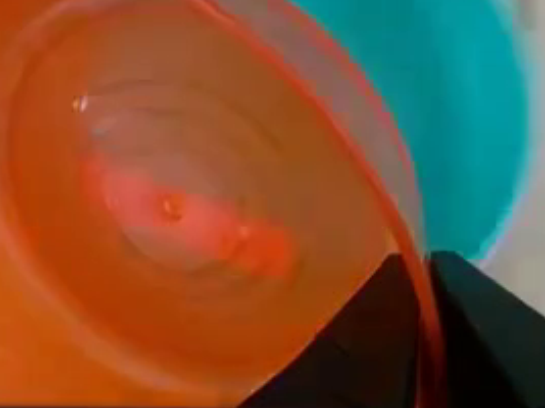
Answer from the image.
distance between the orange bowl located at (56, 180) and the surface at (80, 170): 6 millimetres
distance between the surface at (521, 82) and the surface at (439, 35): 38 millimetres
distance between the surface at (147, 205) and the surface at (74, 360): 39 millimetres
